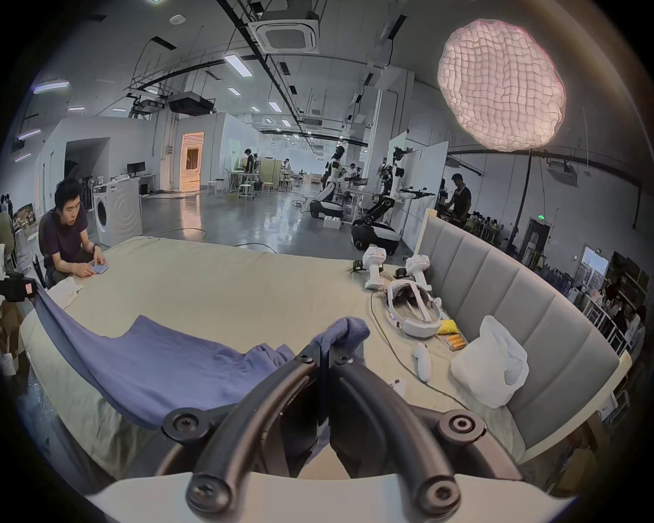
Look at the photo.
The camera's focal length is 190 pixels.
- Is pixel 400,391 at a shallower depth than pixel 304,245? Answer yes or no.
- Yes.
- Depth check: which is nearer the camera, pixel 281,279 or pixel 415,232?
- Pixel 281,279.
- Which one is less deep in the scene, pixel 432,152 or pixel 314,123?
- Pixel 432,152.
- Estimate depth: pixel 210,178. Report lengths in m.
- 5.58 meters.
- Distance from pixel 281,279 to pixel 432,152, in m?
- 2.93 meters.
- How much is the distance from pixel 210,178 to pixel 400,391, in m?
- 7.47 meters.
